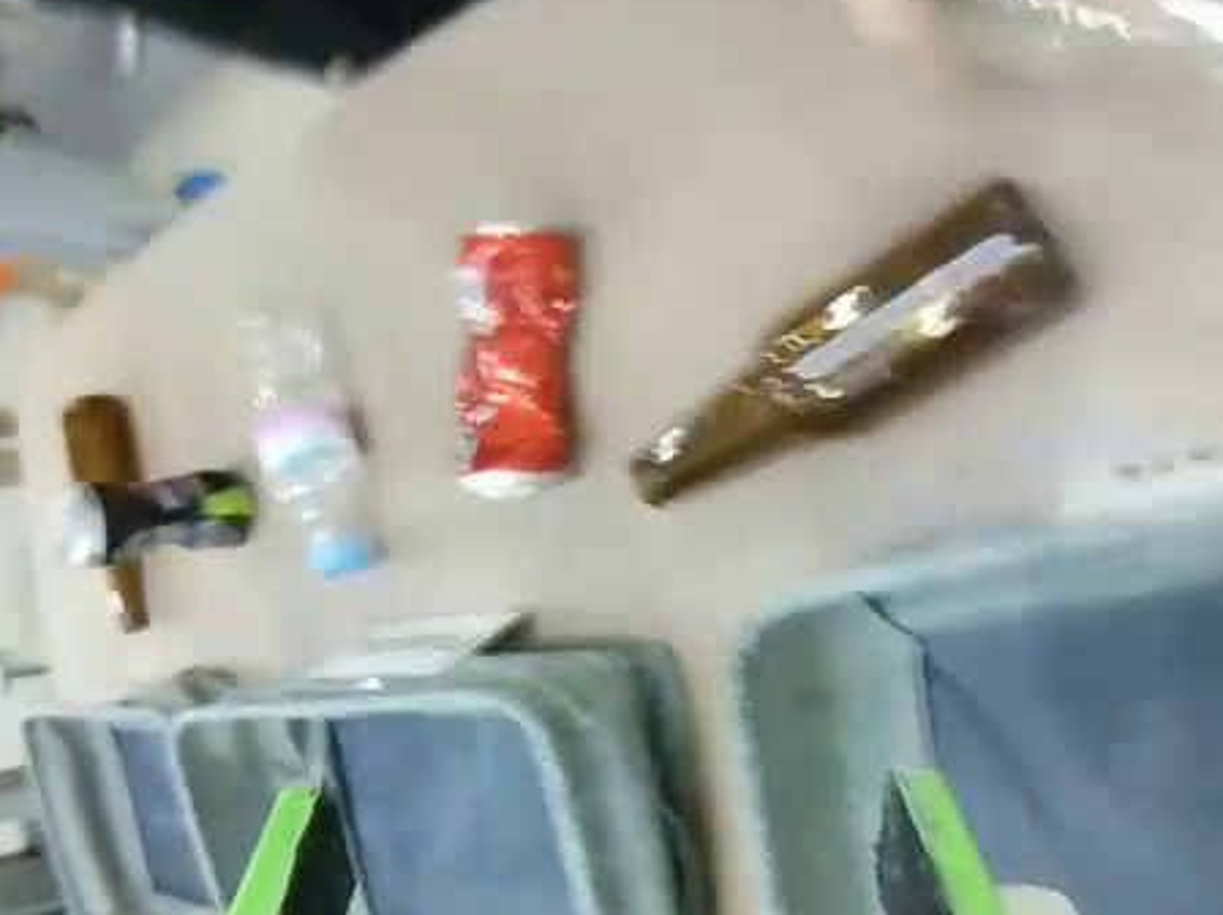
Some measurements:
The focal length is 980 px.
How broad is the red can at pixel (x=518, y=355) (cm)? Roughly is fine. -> approximately 5cm
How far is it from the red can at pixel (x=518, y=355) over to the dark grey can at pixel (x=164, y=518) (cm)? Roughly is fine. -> approximately 29cm
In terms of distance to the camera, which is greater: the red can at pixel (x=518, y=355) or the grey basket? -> the red can
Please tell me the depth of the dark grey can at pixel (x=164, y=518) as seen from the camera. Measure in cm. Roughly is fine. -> approximately 60cm
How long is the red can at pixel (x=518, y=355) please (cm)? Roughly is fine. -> approximately 12cm
